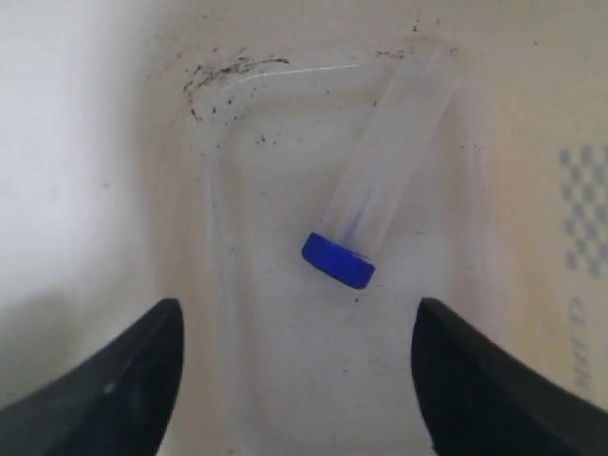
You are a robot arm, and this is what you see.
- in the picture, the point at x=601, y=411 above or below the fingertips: Below
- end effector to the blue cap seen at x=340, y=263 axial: 8 centimeters
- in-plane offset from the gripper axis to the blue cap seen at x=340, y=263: Right by 2 centimeters, down by 2 centimeters
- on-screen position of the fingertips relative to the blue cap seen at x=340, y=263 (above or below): Below
